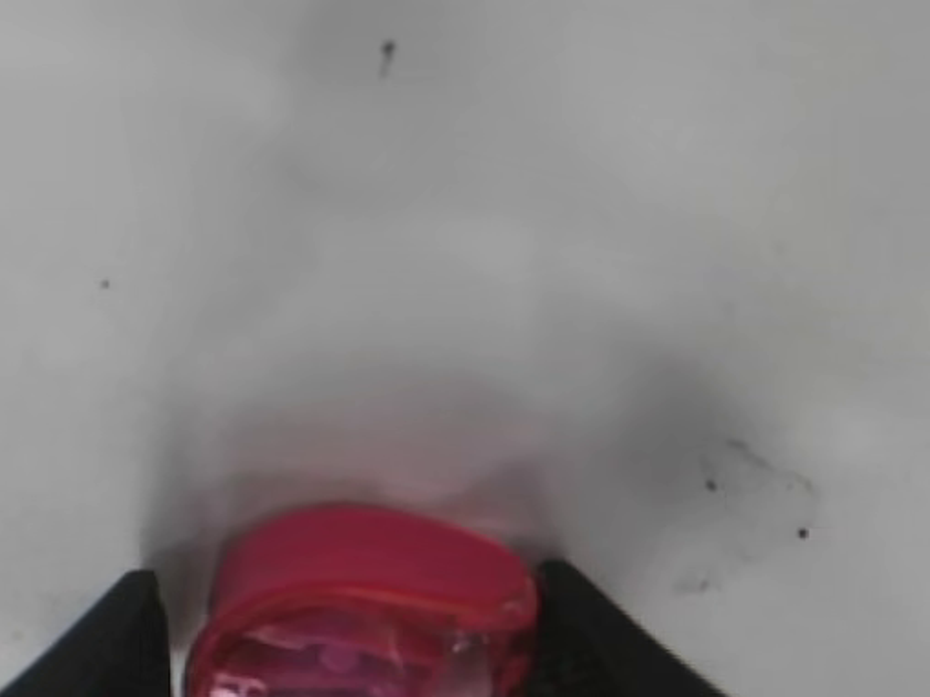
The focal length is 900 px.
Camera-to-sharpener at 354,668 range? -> 0.105 m
